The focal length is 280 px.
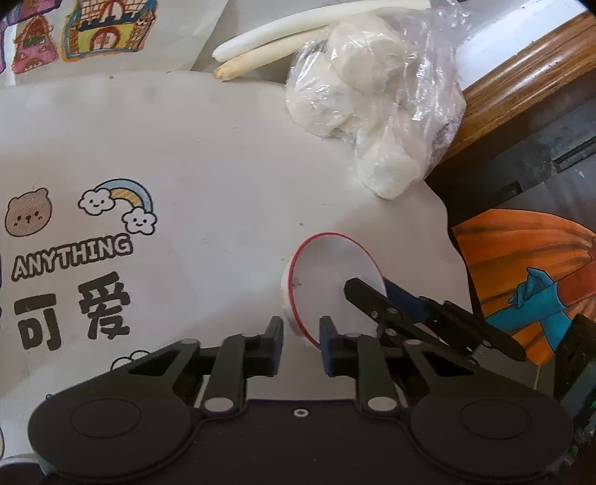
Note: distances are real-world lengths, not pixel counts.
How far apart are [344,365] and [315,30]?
0.290 m

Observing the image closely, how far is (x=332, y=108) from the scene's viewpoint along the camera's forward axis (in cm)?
24.9

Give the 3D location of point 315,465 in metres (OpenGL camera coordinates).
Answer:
(0.003, -0.039, -0.042)

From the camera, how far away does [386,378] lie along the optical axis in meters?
0.070

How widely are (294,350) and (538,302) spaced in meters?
0.620

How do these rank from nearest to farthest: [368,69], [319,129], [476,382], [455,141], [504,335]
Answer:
1. [476,382]
2. [504,335]
3. [368,69]
4. [319,129]
5. [455,141]

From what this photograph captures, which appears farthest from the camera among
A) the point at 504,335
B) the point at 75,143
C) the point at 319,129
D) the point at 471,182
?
the point at 471,182

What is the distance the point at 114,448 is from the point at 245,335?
0.459 ft

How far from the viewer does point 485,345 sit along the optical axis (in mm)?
155

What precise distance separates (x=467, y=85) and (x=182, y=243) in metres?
0.442

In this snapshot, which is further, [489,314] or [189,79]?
[489,314]

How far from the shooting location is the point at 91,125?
5.88 inches

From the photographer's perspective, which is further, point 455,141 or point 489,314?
point 489,314

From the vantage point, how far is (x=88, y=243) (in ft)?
0.442

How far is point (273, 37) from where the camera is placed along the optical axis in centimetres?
21.2

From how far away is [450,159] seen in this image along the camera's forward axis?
38.9 centimetres

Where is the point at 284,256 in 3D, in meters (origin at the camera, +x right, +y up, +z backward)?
(-0.012, 0.001, -0.215)

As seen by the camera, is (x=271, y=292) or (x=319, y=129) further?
(x=319, y=129)

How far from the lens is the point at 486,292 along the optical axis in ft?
1.890

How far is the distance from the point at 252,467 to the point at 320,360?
0.166m

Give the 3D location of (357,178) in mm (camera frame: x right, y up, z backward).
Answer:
(64, 89, -303)

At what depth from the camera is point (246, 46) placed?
21.3cm

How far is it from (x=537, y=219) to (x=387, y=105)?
0.487m
